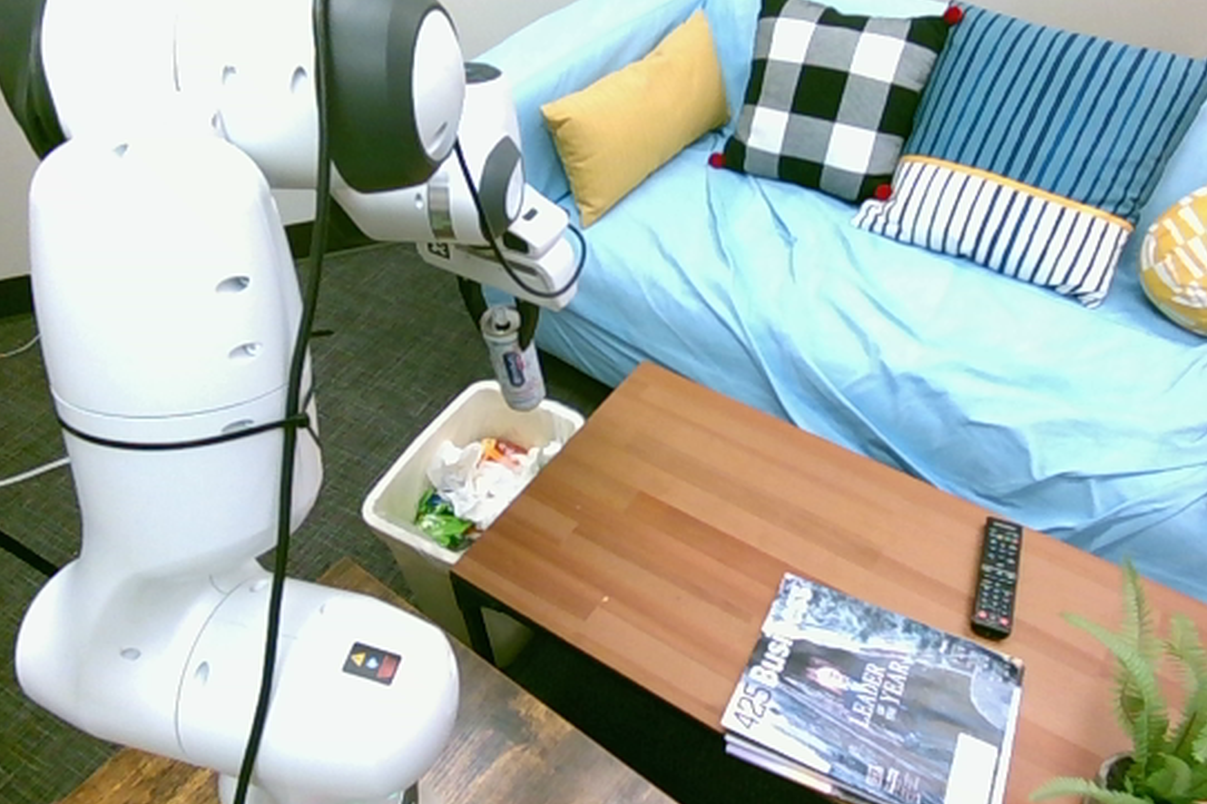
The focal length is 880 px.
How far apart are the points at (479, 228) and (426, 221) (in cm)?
4.8
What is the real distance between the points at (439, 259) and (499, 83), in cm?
25.4
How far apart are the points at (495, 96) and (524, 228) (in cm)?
13.8
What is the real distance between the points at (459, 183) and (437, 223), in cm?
4.3
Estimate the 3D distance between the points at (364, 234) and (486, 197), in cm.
12.5
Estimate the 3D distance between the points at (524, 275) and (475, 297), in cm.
10.8
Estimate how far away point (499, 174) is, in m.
0.79
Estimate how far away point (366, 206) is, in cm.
78.9
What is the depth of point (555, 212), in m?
0.94
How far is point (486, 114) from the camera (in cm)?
81.2
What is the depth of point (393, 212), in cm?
79.6
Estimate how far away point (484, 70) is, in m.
0.83
